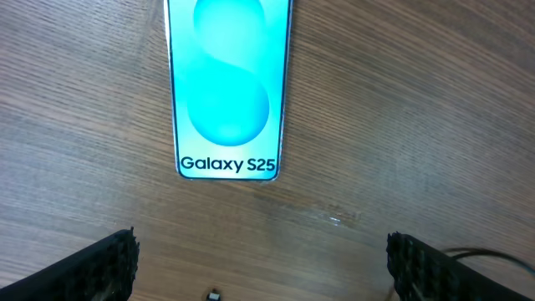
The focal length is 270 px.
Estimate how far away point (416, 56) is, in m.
0.18
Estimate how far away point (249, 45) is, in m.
0.16
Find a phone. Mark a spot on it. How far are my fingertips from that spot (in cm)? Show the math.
Where the fingertips would meet: at (265, 247), depth ≈ 9.5 cm
Phone: at (227, 34), depth ≈ 15.9 cm
Forward = object depth - fingertip depth = 15.9 - 9.5 = 6.4 cm
Right of the fingertips ≈ -2.3 cm
Down from the fingertips ≈ -10.2 cm
Distance = √(forward² + right² + down²) = √(6.4² + (-2.3)² + (-10.2)²) = 12.3 cm
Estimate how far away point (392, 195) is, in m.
0.22
